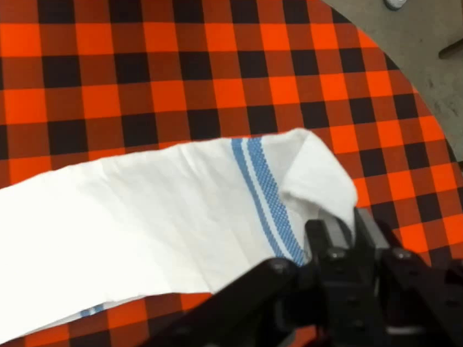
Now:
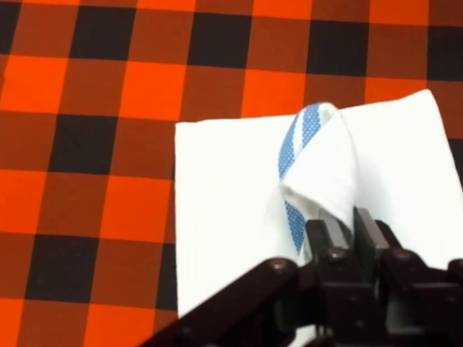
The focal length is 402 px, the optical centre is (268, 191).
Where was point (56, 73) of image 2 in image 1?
out of view
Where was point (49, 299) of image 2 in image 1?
out of view
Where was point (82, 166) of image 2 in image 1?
out of view
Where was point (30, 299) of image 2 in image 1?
out of view
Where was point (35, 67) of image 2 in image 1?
out of view
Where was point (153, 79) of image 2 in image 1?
out of view
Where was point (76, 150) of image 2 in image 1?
out of view
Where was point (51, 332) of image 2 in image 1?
out of view
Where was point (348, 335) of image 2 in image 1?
on the gripper
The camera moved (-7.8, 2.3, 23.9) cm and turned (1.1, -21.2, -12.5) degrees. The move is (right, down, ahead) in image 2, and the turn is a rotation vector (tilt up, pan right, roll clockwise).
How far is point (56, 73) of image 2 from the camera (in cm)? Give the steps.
Match in image 1: out of view, so can't triangulate
Depth ≈ 27.5 cm
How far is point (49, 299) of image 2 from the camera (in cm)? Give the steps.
Match in image 1: out of view, so can't triangulate
Depth ≈ 24.8 cm
